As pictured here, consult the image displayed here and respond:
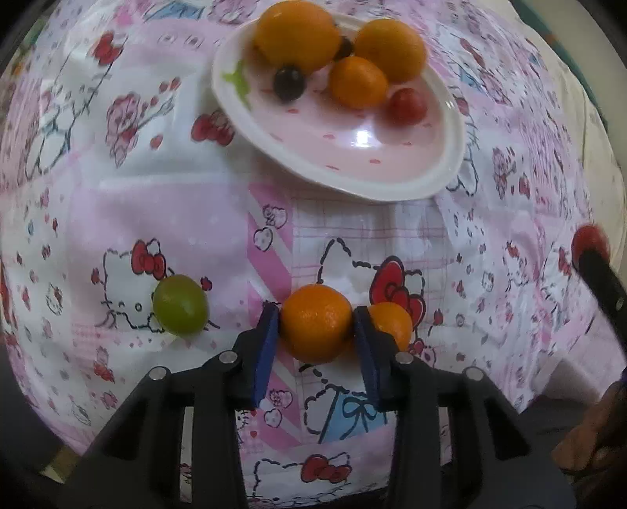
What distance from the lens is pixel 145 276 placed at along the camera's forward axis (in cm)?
11.0

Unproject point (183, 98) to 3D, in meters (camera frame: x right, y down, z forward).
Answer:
(-0.082, -0.096, 0.112)

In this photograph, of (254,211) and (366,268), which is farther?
(366,268)

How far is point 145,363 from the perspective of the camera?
0.101 m

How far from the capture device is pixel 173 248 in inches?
4.57

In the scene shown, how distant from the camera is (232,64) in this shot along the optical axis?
116 mm

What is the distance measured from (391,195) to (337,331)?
0.077 m

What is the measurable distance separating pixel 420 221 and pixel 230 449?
0.556 ft

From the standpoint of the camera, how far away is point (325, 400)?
0.132 m

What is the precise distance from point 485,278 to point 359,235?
0.430ft

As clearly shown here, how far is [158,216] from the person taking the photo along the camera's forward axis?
112 millimetres

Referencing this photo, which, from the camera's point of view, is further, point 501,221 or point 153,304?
point 501,221

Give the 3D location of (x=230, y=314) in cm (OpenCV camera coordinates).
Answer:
(-4.7, 3.6, 12.6)

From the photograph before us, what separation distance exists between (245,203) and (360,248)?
2.99 inches

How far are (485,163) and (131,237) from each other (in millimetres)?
287

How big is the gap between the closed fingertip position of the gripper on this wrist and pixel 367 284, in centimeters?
4.4

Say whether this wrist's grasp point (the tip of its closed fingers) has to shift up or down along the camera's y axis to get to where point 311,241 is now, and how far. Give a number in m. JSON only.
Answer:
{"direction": "up", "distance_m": 0.041}

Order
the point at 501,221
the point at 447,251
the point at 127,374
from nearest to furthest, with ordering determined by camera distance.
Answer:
1. the point at 127,374
2. the point at 447,251
3. the point at 501,221

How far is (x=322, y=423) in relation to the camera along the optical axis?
0.417 feet

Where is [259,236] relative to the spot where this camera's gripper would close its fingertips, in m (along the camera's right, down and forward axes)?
(-0.031, -0.043, 0.001)

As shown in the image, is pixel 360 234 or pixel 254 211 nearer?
pixel 254 211

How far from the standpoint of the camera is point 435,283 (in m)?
0.164

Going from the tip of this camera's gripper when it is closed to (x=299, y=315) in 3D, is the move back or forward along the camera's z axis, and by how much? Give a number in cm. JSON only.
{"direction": "back", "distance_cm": 1.9}

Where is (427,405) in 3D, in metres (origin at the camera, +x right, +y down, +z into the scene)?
(0.032, 0.044, 0.053)

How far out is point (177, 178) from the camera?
115 mm

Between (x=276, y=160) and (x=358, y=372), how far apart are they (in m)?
0.135

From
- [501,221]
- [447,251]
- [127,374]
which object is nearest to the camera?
[127,374]
